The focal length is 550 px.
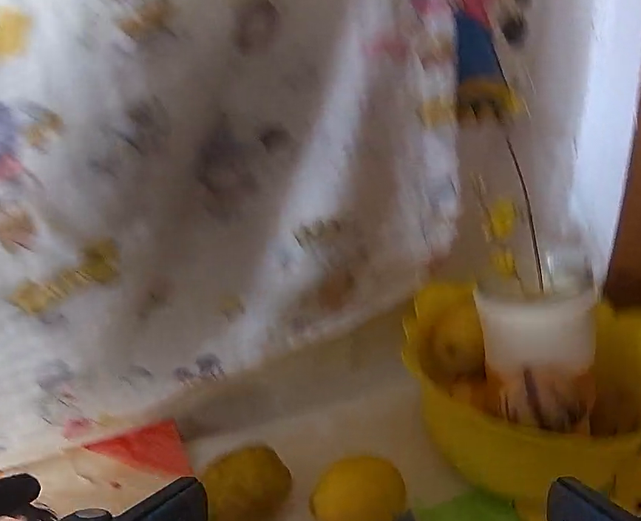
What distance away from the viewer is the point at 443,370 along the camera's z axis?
393 millimetres

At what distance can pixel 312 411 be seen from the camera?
0.449 metres

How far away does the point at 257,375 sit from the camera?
1.417 feet

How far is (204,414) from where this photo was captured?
1.391 feet

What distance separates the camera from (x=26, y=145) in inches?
10.41

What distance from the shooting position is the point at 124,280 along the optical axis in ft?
1.045

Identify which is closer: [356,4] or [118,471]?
[356,4]

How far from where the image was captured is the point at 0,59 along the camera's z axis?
0.243 metres

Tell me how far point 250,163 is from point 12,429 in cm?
24.0

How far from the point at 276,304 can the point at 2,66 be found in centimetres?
23.7

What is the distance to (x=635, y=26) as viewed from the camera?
1.258 ft

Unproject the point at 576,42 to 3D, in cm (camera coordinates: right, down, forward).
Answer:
(21.9, -20.3, 43.1)

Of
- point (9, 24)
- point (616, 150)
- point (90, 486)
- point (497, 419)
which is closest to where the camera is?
point (9, 24)

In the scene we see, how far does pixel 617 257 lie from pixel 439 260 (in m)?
0.169

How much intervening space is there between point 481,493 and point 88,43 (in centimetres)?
37.9

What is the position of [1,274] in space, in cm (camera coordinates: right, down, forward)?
(-18.3, 0.1, 28.2)

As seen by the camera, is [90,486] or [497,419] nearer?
[497,419]
